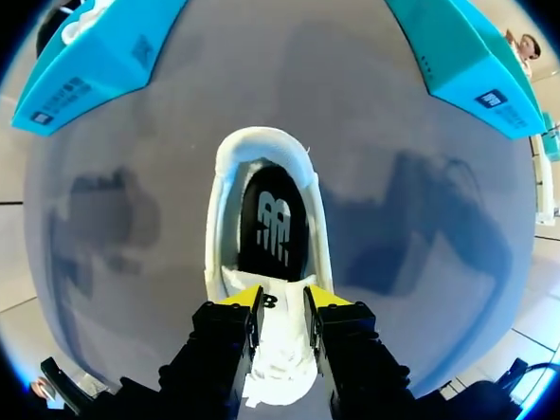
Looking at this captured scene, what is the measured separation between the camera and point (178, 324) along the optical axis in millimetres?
201

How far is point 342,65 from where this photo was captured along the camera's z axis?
19.8 cm

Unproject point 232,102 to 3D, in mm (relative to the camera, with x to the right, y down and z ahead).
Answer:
(-53, -119, 196)

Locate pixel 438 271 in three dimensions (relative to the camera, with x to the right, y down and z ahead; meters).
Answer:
(0.224, 0.087, 0.208)

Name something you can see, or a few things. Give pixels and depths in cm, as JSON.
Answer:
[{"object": "dark insole", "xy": [272, 221], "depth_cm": 15.9}]

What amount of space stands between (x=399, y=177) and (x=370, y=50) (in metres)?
0.194

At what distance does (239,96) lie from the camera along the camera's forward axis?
19.6 cm

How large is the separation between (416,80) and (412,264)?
10.58 inches

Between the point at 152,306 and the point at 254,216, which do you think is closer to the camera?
the point at 254,216

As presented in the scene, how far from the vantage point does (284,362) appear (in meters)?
0.124

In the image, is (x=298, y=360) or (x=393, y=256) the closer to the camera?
(x=298, y=360)

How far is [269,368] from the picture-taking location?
12.5 centimetres

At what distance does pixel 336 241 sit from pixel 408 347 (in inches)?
9.24

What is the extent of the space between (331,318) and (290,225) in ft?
0.282

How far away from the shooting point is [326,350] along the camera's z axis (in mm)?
62

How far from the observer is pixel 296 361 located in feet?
0.404

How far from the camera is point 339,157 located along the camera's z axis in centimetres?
20.1

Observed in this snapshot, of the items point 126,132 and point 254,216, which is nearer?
point 254,216
